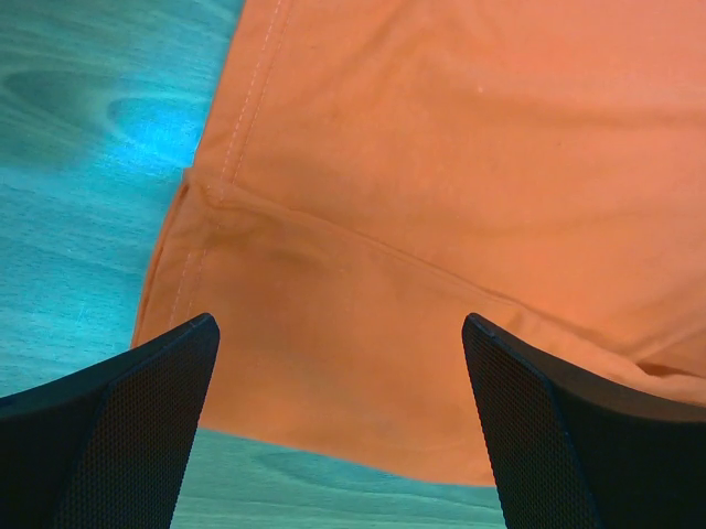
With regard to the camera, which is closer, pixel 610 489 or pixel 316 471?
pixel 610 489

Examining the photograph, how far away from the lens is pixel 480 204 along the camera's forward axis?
223 millimetres

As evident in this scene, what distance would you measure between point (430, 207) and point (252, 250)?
9.0 centimetres

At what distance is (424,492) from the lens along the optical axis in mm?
247

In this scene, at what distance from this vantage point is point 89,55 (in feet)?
0.553

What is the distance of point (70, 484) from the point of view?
7.4 cm

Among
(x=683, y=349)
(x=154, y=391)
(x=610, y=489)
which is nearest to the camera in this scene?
(x=610, y=489)

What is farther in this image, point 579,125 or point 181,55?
point 579,125

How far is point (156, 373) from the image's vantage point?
0.104 m

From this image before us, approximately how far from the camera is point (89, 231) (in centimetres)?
18.0

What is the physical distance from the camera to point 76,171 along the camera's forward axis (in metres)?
0.175

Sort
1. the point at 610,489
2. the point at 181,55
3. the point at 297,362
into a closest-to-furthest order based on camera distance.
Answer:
1. the point at 610,489
2. the point at 181,55
3. the point at 297,362

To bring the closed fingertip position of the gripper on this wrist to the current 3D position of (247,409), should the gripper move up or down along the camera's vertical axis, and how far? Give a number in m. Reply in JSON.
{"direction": "down", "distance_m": 0.050}

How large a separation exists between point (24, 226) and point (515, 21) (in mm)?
240

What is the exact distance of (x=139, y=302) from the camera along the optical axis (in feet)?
0.621

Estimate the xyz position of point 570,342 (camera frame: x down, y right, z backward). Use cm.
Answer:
(4.3, 12.7, -25.4)

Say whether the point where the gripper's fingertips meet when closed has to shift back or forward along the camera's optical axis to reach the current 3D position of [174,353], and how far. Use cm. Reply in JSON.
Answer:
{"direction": "back", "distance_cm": 3.4}

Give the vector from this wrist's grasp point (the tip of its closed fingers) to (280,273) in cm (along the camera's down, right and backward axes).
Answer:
(-1.7, -2.9, -5.4)

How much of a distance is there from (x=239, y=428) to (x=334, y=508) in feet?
0.239

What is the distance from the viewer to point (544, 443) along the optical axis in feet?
0.282

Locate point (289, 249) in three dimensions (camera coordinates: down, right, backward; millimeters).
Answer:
(-9, -31, -202)

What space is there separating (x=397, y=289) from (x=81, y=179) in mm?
149

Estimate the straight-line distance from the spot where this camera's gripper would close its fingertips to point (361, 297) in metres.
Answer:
0.067

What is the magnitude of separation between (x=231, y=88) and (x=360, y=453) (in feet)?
0.627

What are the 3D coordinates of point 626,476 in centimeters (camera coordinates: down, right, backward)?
(2.9, 3.8, -6.0)

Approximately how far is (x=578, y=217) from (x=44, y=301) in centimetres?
26.6

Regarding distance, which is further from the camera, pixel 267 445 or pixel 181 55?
pixel 267 445
